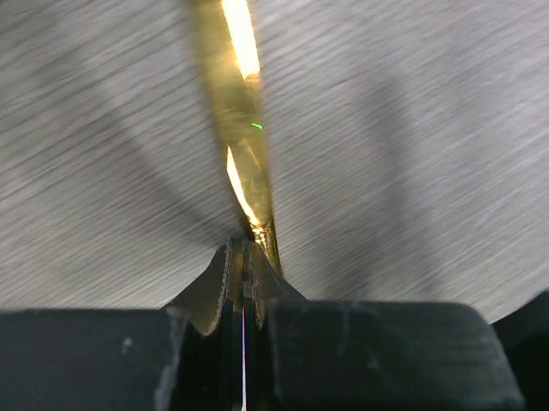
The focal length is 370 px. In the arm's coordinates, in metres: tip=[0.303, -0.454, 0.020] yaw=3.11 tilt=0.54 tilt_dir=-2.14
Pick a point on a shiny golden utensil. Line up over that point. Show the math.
Shiny golden utensil: pixel (228, 59)
Spot straight below the gripper: (237, 239)
Gap right in the image ≈ -0.004 m
Gap up in the image ≈ 0.071 m
Image right, in the arm's axes = (cos(yaw), sin(yaw)) = (cos(3.11), sin(3.11)) = (-1.000, 0.032)
Image up, in the arm's axes = (-sin(yaw), cos(yaw)) = (-0.032, -1.000)
Move = gap right · image right + gap up · image up = -0.004 · (-1.000, 0.032) + 0.071 · (-0.032, -1.000) = (0.002, -0.071) m
Target = tip + move = (0.303, -0.454) + (0.002, -0.071) = (0.305, -0.525) m
Distance to move = √(0.002² + (-0.071)²) = 0.071 m
Lined up already (within 0.02 m)? 0.071 ≥ 0.02, so no
